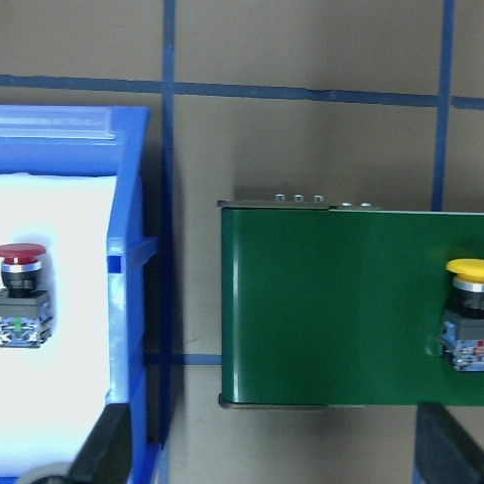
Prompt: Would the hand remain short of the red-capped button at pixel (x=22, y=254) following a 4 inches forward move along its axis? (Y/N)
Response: Y

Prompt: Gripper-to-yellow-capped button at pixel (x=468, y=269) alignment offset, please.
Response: 6.0 inches right and 0.7 inches up, then it's aligned.

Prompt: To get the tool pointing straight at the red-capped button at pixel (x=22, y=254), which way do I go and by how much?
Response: 7.0 inches left and 1.1 inches up should do it.

